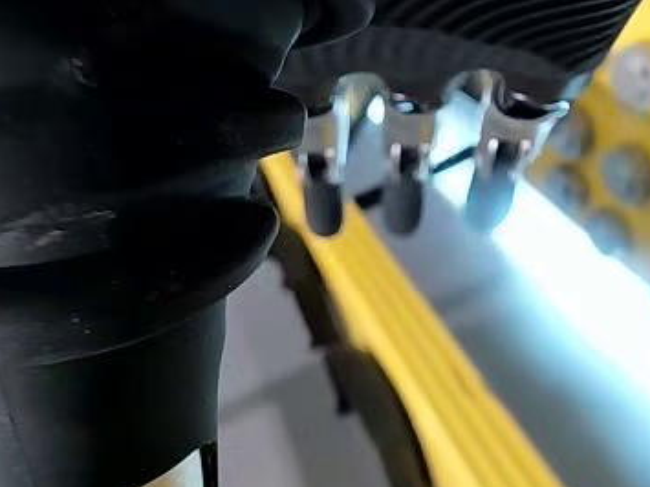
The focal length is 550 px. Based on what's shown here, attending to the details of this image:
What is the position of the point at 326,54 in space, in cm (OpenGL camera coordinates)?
(0.1, 3.5, -10.6)

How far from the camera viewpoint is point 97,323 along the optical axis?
0.060m

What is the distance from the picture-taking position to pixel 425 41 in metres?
0.109

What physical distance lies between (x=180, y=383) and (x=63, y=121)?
43 millimetres

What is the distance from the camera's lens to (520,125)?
146mm

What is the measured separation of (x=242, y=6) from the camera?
2.46 inches

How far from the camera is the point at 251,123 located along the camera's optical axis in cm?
6.6

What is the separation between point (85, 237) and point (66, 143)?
0.012 metres

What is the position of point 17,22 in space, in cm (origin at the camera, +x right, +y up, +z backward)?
(-2.5, 1.8, -4.7)

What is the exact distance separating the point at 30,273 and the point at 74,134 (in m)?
0.018

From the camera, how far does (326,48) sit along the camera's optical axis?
0.343 ft

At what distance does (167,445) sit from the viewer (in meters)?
0.085

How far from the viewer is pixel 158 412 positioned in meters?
0.080

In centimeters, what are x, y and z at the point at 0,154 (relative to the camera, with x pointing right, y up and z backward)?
(-2.9, 0.8, -5.1)

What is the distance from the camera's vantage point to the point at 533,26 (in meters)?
0.106

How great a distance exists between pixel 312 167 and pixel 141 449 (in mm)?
104
